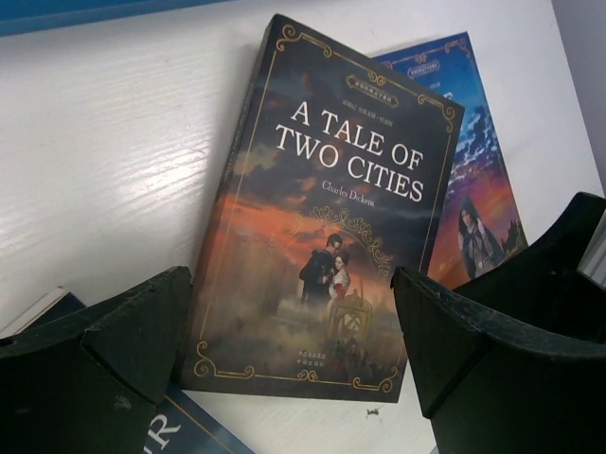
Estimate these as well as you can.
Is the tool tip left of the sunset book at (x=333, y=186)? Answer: Yes.
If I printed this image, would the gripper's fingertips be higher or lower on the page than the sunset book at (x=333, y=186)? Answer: Lower.
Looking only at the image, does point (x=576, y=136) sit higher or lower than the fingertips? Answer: Higher.
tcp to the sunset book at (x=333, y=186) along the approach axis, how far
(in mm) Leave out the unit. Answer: 74
